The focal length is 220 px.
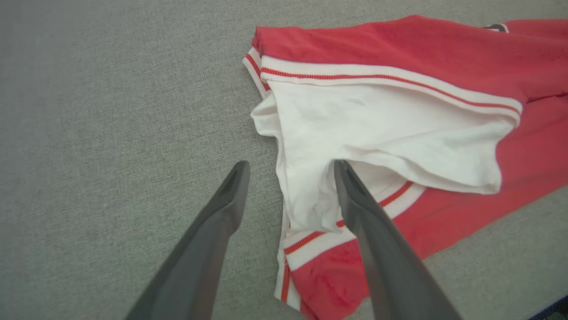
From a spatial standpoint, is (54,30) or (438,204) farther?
(54,30)

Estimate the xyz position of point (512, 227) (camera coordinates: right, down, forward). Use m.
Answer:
(0.156, 0.052, 0.138)

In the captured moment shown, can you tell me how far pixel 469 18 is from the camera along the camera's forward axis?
0.596 ft

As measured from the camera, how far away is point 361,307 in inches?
4.95

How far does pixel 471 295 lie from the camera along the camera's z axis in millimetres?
128

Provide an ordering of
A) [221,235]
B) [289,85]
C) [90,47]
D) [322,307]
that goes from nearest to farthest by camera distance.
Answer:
1. [221,235]
2. [322,307]
3. [289,85]
4. [90,47]

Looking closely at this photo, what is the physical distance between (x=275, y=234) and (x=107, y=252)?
0.105 metres

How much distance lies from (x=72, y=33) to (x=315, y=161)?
0.816 feet

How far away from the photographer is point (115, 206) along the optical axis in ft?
0.450

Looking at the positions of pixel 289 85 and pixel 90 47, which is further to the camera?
pixel 90 47

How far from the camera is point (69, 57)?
0.585 ft

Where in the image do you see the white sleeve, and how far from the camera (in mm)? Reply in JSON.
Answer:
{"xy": [378, 133], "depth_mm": 133}

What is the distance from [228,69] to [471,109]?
0.547ft

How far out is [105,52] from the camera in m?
0.177

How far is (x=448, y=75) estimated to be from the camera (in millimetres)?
141

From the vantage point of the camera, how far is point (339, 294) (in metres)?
0.116

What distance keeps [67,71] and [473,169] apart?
1.000 ft

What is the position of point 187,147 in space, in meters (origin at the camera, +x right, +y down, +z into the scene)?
(-0.066, -0.003, 0.148)
